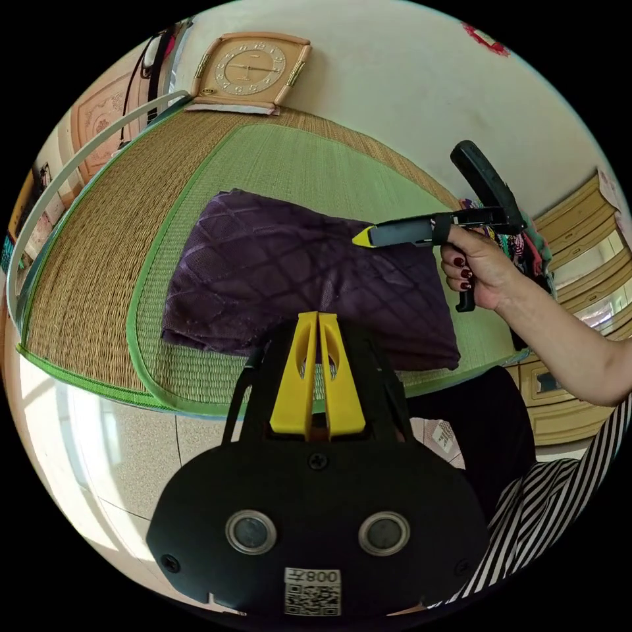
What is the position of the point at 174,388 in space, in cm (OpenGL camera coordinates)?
(-20.5, -9.2, -20.0)

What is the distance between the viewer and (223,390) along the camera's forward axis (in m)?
0.234

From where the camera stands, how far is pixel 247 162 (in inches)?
14.43

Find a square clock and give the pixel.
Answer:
(251, 70)

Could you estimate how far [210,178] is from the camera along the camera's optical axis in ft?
1.032

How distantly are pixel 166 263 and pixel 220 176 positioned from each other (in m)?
0.272

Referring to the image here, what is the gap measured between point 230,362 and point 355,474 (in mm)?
250

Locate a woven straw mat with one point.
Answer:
(289, 165)

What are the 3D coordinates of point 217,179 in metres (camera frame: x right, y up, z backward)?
(-0.245, 0.341, -0.321)

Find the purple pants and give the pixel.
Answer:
(289,276)

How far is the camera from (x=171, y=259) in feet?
0.798

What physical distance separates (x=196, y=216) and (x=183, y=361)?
0.906ft

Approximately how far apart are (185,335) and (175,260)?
6.36 inches

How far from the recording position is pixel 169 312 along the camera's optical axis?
171 millimetres

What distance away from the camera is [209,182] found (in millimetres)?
311

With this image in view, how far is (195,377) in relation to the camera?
8.68 inches

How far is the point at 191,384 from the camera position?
0.706ft
